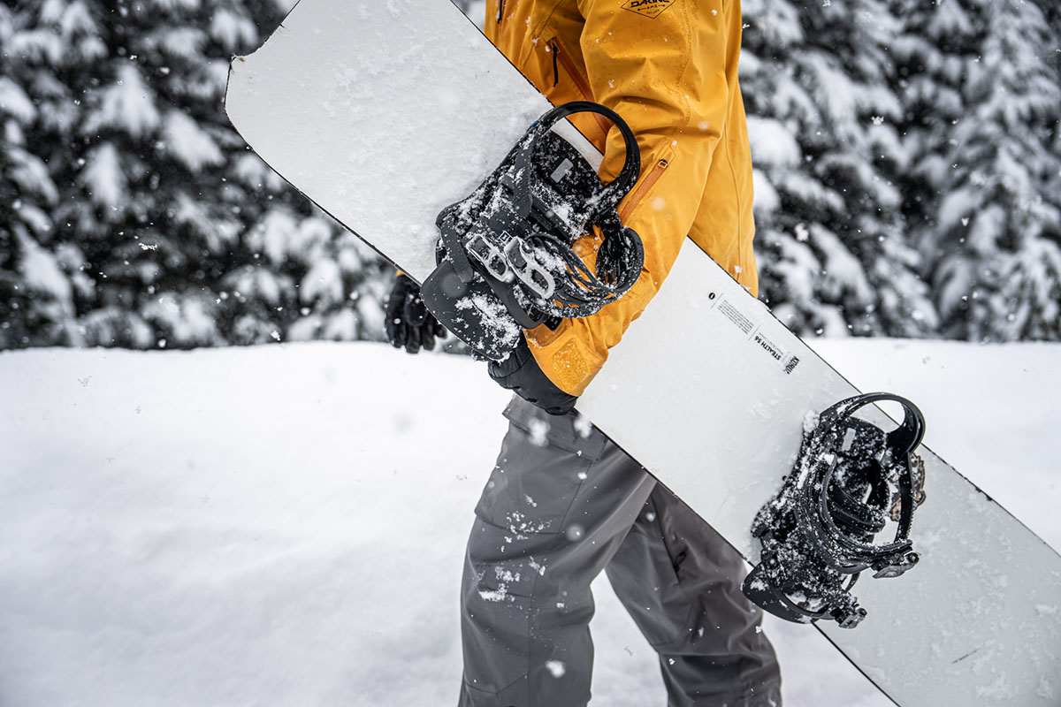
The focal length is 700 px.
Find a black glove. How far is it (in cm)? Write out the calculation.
Position in the image: (530, 382)
Opposite edges: (492, 361), (569, 411)
Apparent size = √((569 − 492)² + (411 − 361)²) = 92 px
Real size ≈ 10.5 cm
Distance = focal length × real size / apparent size = 700 × 10.5 / 92 = 79.9 cm
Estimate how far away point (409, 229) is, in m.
0.903
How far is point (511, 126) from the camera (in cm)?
88.2
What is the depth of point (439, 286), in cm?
76.4
